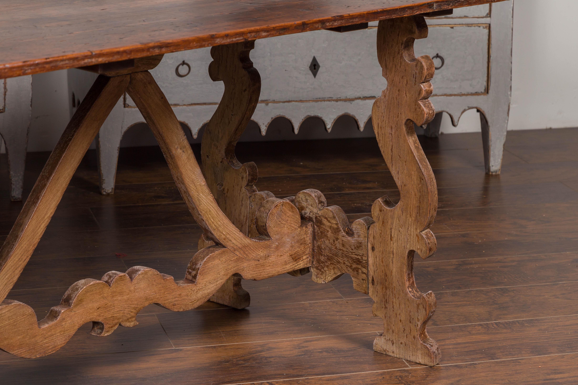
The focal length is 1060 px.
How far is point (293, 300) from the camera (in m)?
2.354
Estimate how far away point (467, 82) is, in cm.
323.7
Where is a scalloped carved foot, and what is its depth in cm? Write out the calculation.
Position in the image: (415, 195)
Opposite edges: (403, 19), (403, 356)
Apparent span = 356 - 19 = 337 px
True span ≈ 65.7 cm
Depth = focal length * true span / apparent span = 1060 * 65.7 / 337 = 206.7 cm
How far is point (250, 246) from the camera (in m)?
2.041
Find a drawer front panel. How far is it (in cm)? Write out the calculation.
Position in the image: (334, 67)
Opposite edges: (126, 99), (485, 56)
Apparent span = sqrt((485 - 126)^2 + (99 - 56)^2) = 362 px
True span ≈ 107.8 cm
Depth = focal length * true span / apparent span = 1060 * 107.8 / 362 = 315.7 cm
